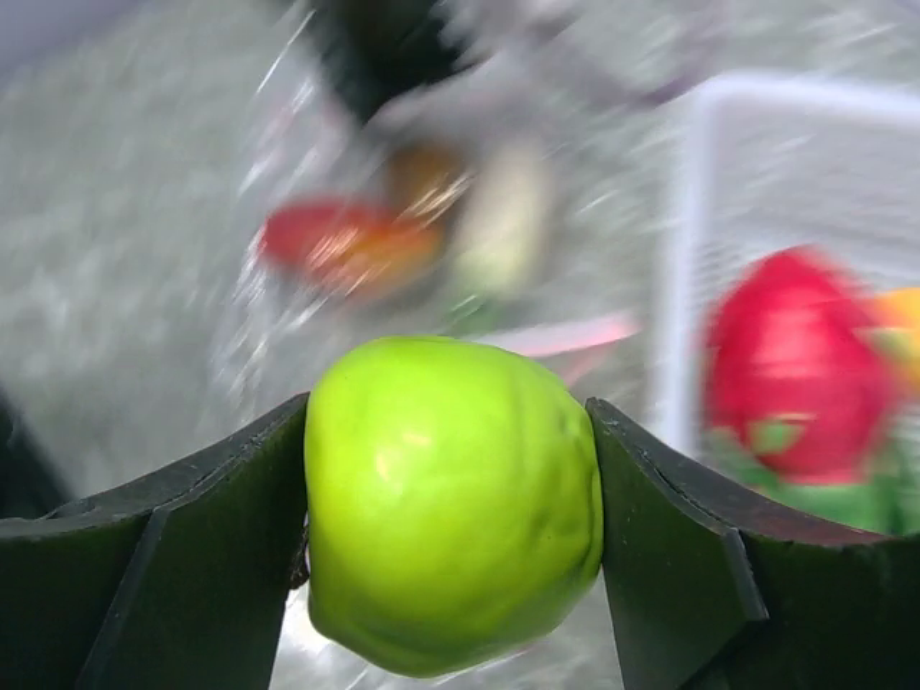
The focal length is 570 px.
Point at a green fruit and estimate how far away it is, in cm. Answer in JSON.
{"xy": [454, 480], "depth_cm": 10.6}
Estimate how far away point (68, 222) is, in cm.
39.6
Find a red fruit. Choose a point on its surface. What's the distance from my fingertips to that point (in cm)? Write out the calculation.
Where the fingertips would meet: pixel (451, 412), depth ≈ 14.9 cm
Red fruit: pixel (799, 384), depth ≈ 26.3 cm
Forward = object depth − fingertip depth = 26.3 − 14.9 = 11.4 cm
Right of the fingertips ≈ 16.0 cm
Down from the fingertips ≈ 0.1 cm
Straight-line distance = √(forward² + right² + down²) = √(11.4² + 16.0² + 0.1²) = 19.6 cm
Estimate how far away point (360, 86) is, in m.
0.33
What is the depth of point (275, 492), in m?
0.12
